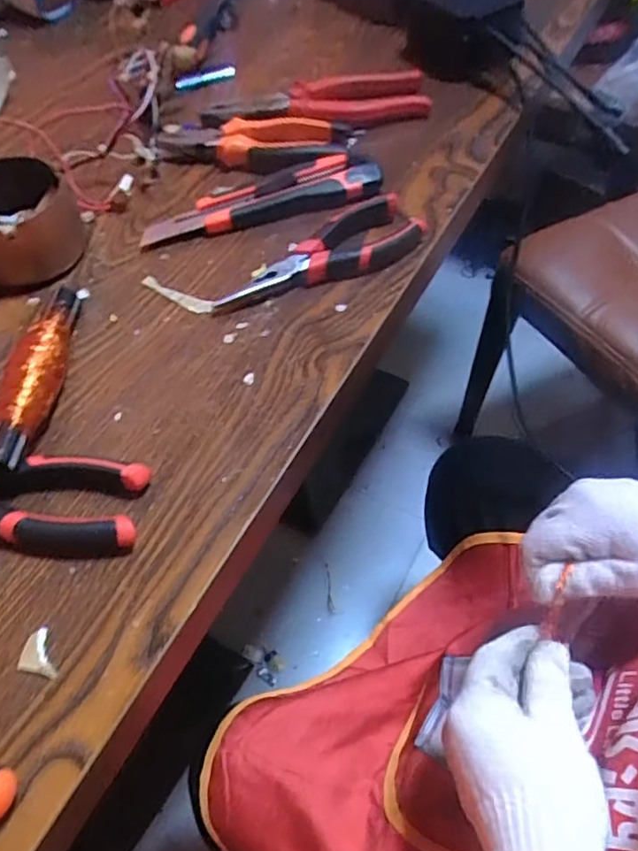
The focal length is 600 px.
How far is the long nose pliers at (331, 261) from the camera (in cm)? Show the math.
Edge pixels: (217, 301), (423, 238)
True size across the line of sight ≈ 15.4 cm
Size in pixels = √((423 − 217)² + (301 − 238)²) = 215 px
Depth = focal length × true size ÷ size in pixels = 600 × 15.4 ÷ 215 = 43.0 cm
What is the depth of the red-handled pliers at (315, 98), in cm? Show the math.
Edge pixels: (202, 113), (426, 95)
True size across the line of sight ≈ 19.4 cm
Size in pixels = √((426 − 202)² + (113 − 95)²) = 225 px
Depth = focal length × true size ÷ size in pixels = 600 × 19.4 ÷ 225 = 51.7 cm
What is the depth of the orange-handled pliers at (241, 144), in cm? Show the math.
Edge pixels: (156, 148), (352, 136)
True size across the line of sight ≈ 16.2 cm
Size in pixels = √((352 − 156)² + (148 − 136)²) = 196 px
Depth = focal length × true size ÷ size in pixels = 600 × 16.2 ÷ 196 = 49.6 cm
